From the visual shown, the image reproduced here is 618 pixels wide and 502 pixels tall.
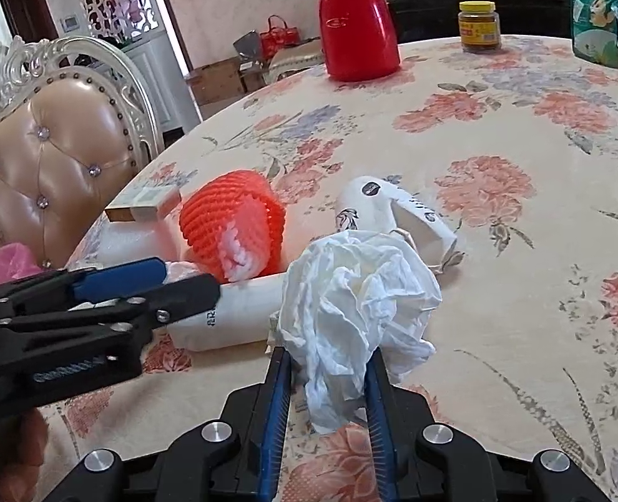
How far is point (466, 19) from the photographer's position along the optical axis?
0.635m

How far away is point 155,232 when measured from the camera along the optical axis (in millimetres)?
288

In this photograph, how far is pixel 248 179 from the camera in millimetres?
270

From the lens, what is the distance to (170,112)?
315.6cm

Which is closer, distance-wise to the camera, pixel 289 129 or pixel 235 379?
pixel 235 379

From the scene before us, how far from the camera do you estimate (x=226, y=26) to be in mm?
3568

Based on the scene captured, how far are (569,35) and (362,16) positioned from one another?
85.73 inches

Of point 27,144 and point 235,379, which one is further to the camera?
point 27,144

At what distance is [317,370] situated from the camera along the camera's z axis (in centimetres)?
10.8

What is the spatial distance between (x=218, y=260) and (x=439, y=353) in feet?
0.493

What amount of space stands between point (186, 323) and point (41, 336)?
12.3 centimetres

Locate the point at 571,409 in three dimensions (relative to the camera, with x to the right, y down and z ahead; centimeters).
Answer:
(13.3, 7.9, 15.0)

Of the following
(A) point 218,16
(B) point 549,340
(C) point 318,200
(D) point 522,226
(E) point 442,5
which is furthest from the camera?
(A) point 218,16

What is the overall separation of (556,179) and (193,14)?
4317 millimetres

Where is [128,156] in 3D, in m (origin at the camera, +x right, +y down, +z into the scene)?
(-0.338, -0.179, 0.652)

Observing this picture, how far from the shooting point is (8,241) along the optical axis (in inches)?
22.85

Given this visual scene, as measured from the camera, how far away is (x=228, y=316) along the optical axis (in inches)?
9.08

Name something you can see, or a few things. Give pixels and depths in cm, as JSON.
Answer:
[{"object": "floral tablecloth", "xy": [604, 241], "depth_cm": 22.5}]
